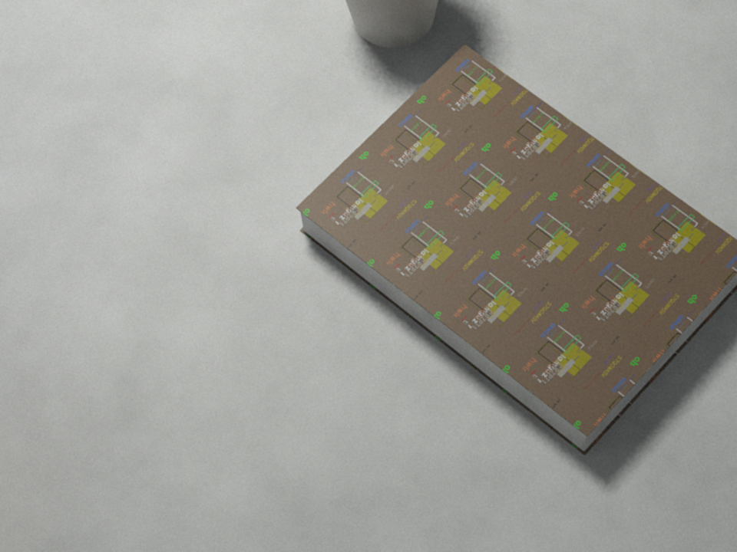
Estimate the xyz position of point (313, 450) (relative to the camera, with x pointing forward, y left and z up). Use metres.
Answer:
(1.253, 0.034, -0.109)

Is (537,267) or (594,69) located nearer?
(537,267)

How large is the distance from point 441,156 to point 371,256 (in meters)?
0.086

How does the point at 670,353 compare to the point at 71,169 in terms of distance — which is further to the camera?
the point at 71,169

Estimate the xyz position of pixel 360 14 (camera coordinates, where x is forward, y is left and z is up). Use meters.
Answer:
(1.353, 0.005, 0.177)

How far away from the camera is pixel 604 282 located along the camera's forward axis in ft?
4.133

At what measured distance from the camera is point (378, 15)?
52.83 inches

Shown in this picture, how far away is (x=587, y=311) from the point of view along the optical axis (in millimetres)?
1251

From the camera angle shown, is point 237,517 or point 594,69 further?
point 594,69

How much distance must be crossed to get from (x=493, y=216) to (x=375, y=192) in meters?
0.078

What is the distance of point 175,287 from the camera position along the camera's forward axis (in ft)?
4.299

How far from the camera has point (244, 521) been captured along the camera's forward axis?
4.046 ft

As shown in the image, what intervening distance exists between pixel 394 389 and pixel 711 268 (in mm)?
213

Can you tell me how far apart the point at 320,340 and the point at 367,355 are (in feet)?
0.105

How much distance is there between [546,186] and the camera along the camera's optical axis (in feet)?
4.244

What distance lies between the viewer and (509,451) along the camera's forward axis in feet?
4.086

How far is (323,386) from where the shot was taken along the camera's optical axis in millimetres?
1272

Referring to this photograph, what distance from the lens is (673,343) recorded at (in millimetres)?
1252

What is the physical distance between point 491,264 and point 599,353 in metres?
0.091

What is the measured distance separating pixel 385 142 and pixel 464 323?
0.143 meters

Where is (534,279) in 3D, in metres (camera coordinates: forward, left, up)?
(1.263, -0.105, -0.002)
